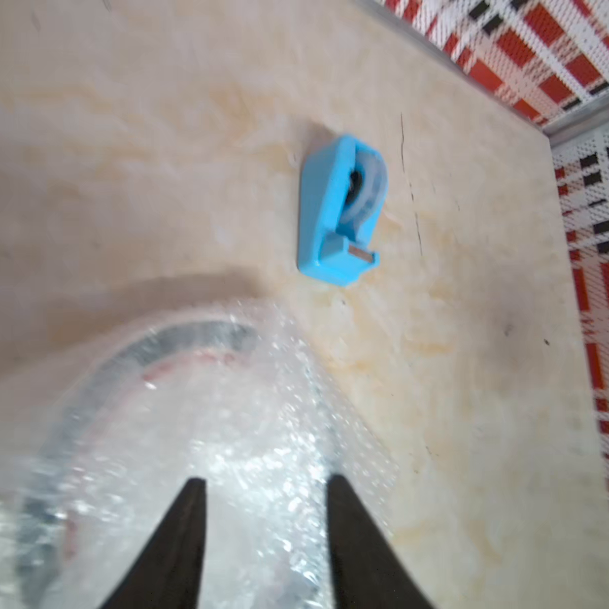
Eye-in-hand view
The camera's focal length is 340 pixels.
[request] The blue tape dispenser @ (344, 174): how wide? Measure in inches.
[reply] Somewhere near 2.4 inches.
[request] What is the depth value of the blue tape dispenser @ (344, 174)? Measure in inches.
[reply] Approximately 9.8 inches.
